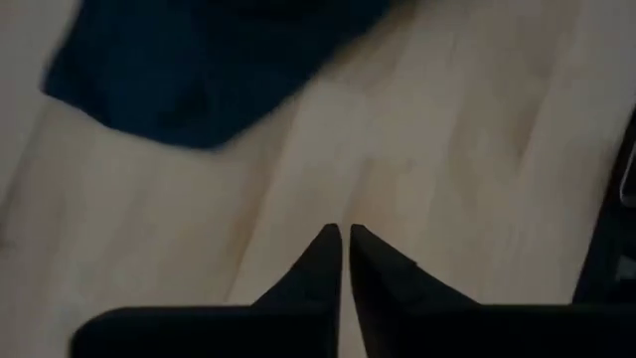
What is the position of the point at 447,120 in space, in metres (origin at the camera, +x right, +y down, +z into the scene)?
(0.076, -0.037, 0.193)

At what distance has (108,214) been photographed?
18.2 cm

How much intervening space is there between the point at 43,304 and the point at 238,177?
0.130 m

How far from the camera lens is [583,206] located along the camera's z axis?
19.4 cm

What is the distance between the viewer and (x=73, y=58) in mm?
183

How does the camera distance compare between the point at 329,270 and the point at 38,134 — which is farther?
the point at 38,134

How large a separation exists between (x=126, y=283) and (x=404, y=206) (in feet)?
0.544

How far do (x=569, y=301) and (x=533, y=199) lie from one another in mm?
65

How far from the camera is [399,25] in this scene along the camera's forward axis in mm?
194

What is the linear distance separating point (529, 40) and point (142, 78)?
235 mm

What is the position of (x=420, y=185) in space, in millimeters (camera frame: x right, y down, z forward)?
(59, 2, 190)

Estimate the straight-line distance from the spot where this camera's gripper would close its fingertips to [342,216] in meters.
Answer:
0.078

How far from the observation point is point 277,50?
0.189 m

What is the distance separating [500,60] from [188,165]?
19.8 cm

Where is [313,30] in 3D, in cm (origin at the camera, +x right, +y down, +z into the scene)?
(-0.4, -9.1, 19.1)

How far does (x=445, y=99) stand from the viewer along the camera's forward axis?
0.635 feet

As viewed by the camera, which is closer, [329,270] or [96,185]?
[329,270]

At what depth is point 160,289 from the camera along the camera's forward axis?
0.182 meters

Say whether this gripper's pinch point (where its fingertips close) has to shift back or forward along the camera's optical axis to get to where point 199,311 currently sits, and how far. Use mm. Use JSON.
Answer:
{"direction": "back", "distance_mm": 75}

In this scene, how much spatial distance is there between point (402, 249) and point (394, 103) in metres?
0.086

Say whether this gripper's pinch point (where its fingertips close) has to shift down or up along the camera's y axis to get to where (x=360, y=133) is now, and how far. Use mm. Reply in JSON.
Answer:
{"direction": "up", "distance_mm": 48}

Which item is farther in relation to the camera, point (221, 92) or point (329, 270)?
point (221, 92)

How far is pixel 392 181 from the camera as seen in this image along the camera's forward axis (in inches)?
7.47

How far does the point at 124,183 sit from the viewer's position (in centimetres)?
18.3

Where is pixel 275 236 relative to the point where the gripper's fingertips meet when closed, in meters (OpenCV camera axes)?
(-0.036, 0.012, 0.076)
